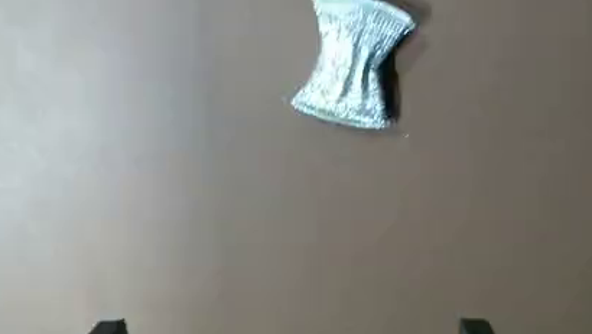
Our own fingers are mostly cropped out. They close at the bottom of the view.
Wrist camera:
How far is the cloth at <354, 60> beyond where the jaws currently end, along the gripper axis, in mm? about 367 mm
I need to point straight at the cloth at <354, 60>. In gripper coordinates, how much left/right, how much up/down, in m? right by 0.030 m; up by 0.076 m
